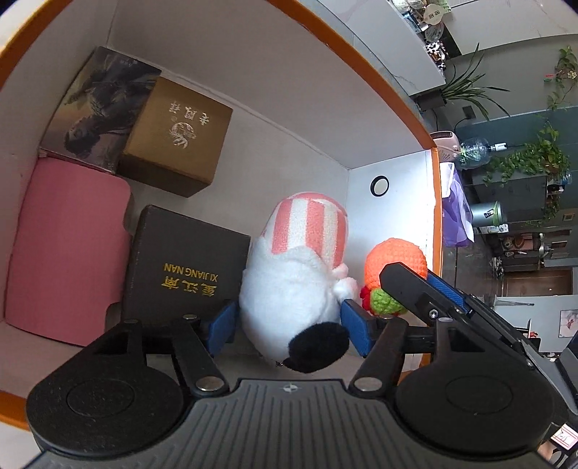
Could you tell me the width of the plush toy at column 296, row 285?
0.063 m

What depth does the camera see the pink box at column 69, row 261 at?
0.101 m

camera to the plush toy at column 296, row 285 distance pls
0.130 m

